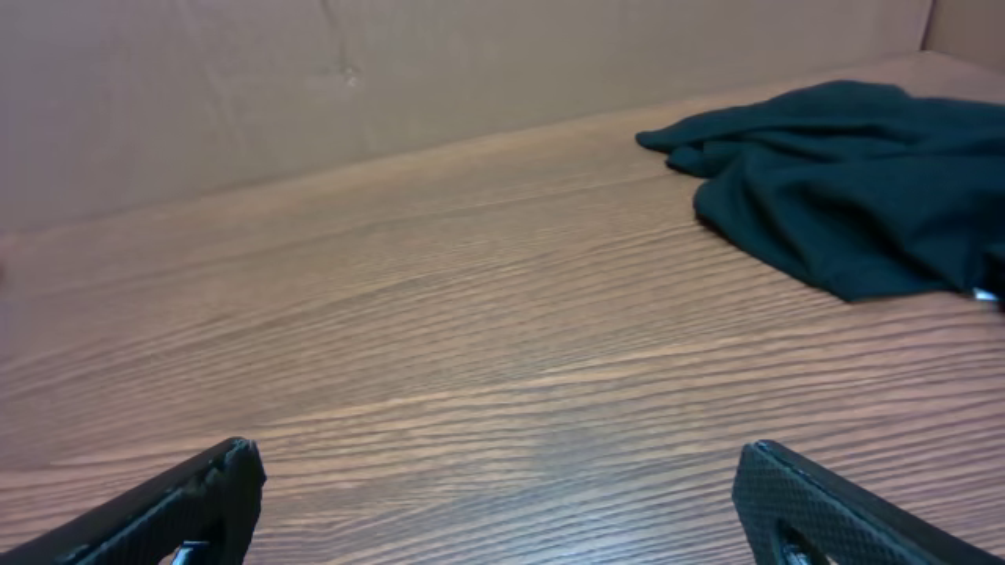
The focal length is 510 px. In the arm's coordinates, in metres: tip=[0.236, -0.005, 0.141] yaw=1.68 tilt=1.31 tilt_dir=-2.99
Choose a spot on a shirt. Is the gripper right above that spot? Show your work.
Shirt: pixel (833, 179)
Where the gripper would land: below the image
Error right in the image ≈ 0.196 m
Error up in the image ≈ 0.238 m
Image right, in the arm's axes = (cos(yaw), sin(yaw)) = (cos(1.68), sin(1.68)) = (-0.109, 0.994)
Image up, in the arm's axes = (-sin(yaw), cos(yaw)) = (-0.994, -0.109)
Move = error right * image right + error up * image up = 0.196 * (-0.109, 0.994) + 0.238 * (-0.994, -0.109) = (-0.258, 0.169) m
Target = tip + move = (0.236, -0.005) + (-0.258, 0.169) = (-0.022, 0.164) m
Length of the move = sqrt((-0.258)^2 + 0.169^2) = 0.308 m
Lined up (within 0.02 m)? 0.308 >= 0.02, so no
